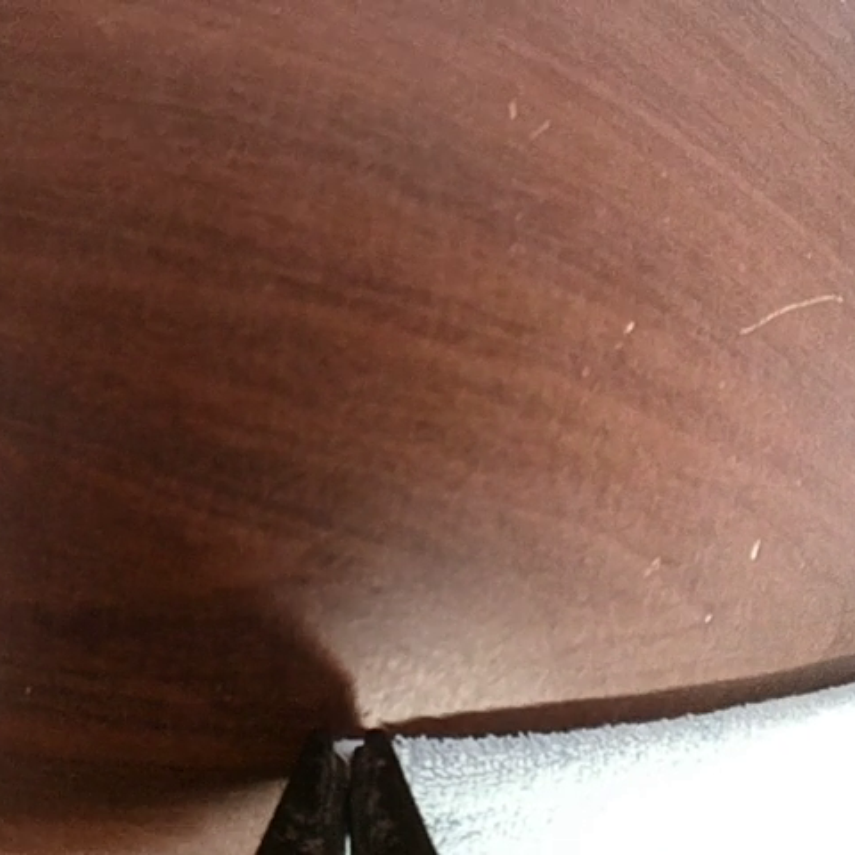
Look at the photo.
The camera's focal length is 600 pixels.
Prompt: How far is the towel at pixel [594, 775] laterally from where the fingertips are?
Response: right 5.9 cm

